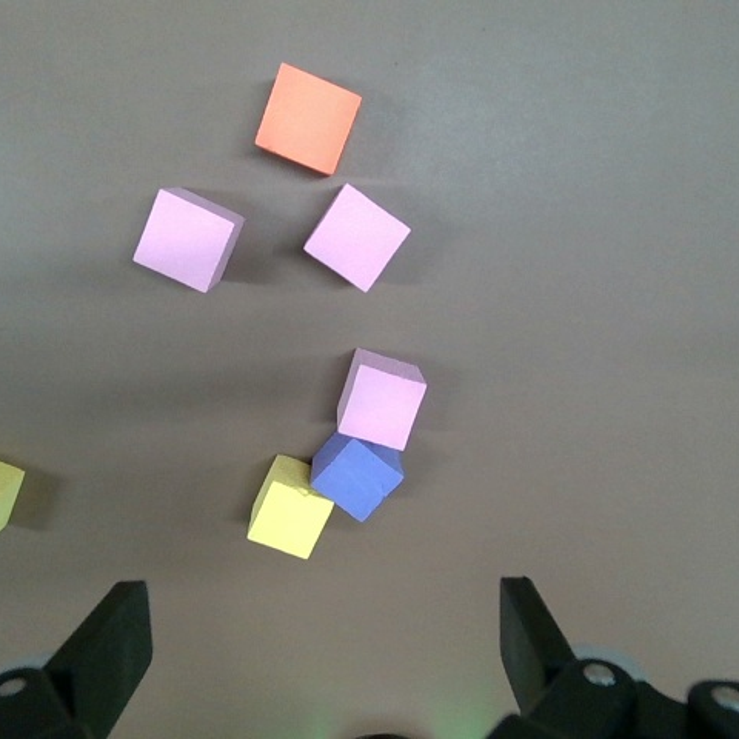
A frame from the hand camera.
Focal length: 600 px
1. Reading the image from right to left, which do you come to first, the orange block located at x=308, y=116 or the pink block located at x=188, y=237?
the orange block
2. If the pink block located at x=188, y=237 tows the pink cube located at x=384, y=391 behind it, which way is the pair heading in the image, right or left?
left
